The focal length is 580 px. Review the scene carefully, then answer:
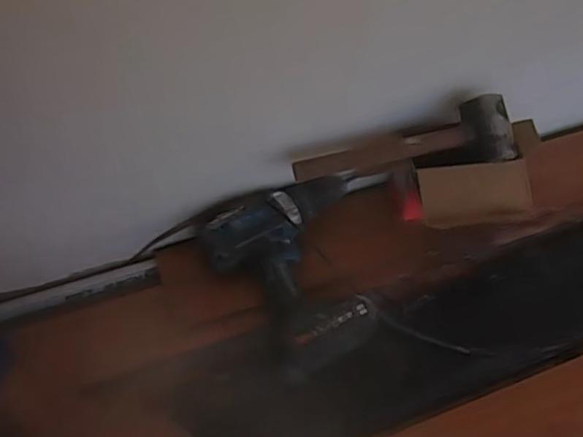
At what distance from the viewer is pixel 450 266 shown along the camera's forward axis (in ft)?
2.35

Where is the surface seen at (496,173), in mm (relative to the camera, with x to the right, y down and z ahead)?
(233, -51, 661)

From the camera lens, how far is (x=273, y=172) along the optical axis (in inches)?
26.89

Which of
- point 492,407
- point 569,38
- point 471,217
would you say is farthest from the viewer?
point 569,38

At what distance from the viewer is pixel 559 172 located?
762 mm

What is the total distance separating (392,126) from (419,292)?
20.3cm

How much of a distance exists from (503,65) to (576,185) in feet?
0.60

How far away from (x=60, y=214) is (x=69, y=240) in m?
0.03

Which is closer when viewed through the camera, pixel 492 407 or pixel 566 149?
pixel 492 407

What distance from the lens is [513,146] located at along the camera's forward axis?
0.68 meters

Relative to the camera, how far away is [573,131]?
85.2cm

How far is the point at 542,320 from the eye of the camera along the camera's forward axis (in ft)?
2.23

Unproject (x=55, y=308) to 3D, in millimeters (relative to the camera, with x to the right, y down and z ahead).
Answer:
(-269, 103, 664)

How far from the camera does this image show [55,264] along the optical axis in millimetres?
676

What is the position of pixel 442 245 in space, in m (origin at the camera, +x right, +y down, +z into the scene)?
(0.186, 0.034, 0.718)

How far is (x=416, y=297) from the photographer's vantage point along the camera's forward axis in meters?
0.70

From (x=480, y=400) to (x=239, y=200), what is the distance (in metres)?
0.34

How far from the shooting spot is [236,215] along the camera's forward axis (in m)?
0.67

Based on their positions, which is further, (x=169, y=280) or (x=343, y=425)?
(x=169, y=280)

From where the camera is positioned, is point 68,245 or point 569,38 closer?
point 68,245

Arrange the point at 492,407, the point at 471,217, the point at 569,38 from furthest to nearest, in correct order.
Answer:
the point at 569,38
the point at 471,217
the point at 492,407

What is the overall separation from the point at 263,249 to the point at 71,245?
22.3 centimetres

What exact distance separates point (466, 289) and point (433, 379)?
131 millimetres
